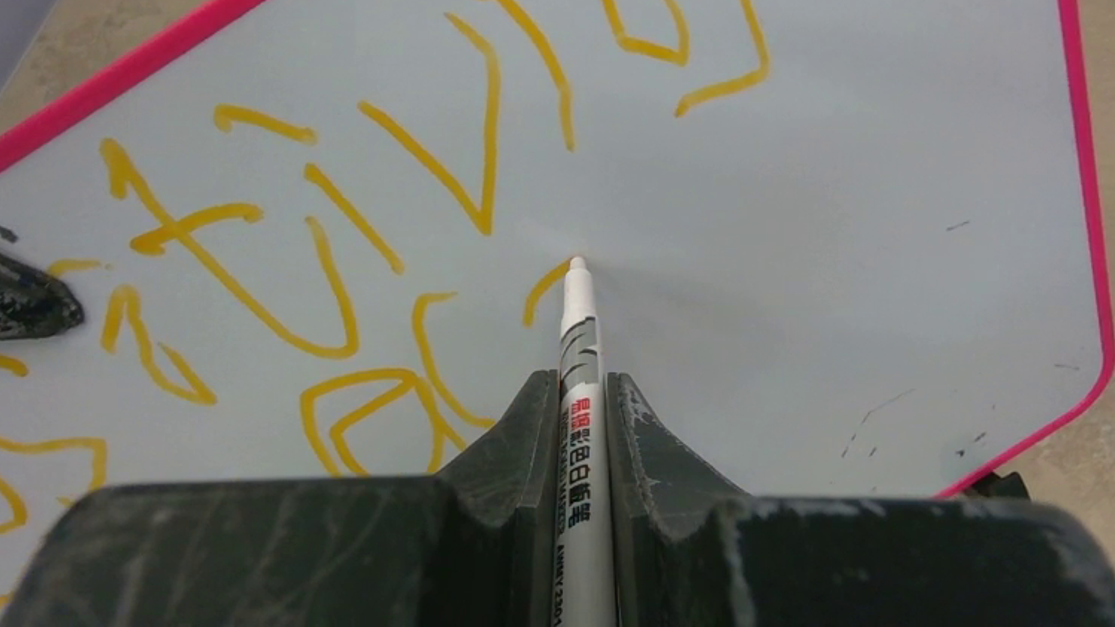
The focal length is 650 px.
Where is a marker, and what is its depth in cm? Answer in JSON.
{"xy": [579, 362], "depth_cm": 13.5}
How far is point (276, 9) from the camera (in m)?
0.14
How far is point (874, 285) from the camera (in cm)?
20.6
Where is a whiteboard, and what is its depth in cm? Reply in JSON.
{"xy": [311, 191], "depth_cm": 15.4}
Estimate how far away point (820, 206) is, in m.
0.19
